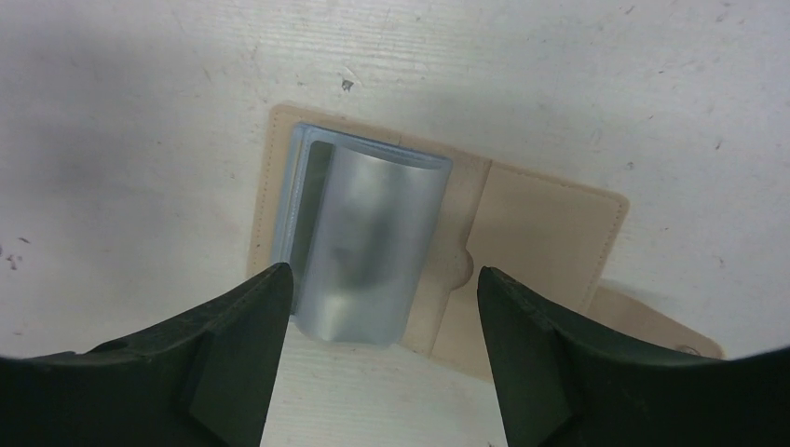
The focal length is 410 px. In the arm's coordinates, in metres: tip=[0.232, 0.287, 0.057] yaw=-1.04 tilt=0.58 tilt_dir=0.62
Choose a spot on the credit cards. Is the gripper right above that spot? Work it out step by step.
Credit cards: at (373, 223)
Where the gripper would land: (390, 234)
Gap right in the picture ~ -0.008 m
Gap up in the picture ~ 0.005 m
Picture right, in the arm's axes = (cos(yaw), sin(yaw)) = (cos(-1.04), sin(-1.04)) = (0.506, -0.862)
Picture up, in the arm's axes = (-sin(yaw), cos(yaw)) = (0.862, 0.506)
Move = gap right * picture right + gap up * picture up = -0.008 * (0.506, -0.862) + 0.005 * (0.862, 0.506) = (0.000, 0.009) m
Target = tip + move = (0.232, 0.287) + (0.000, 0.009) = (0.232, 0.296) m
Length of the move = sqrt(0.000**2 + 0.009**2) = 0.009 m
Lined up (within 0.02 m)? 0.009 < 0.02, so yes
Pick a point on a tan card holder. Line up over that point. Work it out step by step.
Tan card holder: at (545, 233)
Where the gripper would land: (390, 234)
Gap right in the picture ~ 0.074 m
Gap up in the picture ~ 0.000 m
Picture right, in the arm's axes = (cos(yaw), sin(yaw)) = (cos(-1.04), sin(-1.04)) = (0.506, -0.862)
Picture up, in the arm's axes = (-sin(yaw), cos(yaw)) = (0.862, 0.506)
Move = gap right * picture right + gap up * picture up = 0.074 * (0.506, -0.862) + 0.000 * (0.862, 0.506) = (0.037, -0.064) m
Target = tip + move = (0.232, 0.287) + (0.037, -0.064) = (0.269, 0.223) m
Length of the move = sqrt(0.037**2 + (-0.064)**2) = 0.074 m
Lined up to begin with (within 0.02 m)? 0.074 >= 0.02, so no
